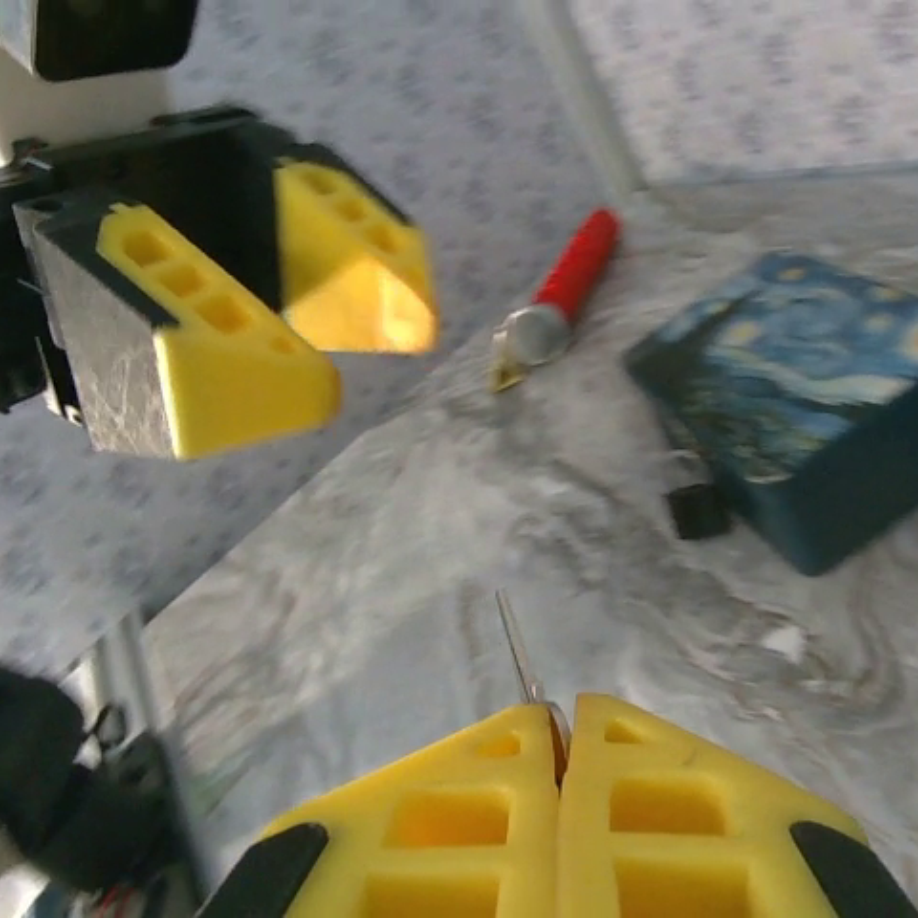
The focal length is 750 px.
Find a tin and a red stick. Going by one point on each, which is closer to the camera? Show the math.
Tin: pixel (806, 393), depth: about 35.9 cm
Red stick: pixel (576, 268), depth: about 71.8 cm
Depths: 35.9 < 71.8
Answer: tin
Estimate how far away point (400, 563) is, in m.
0.557
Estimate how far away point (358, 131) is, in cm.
73.1
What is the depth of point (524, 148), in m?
0.834
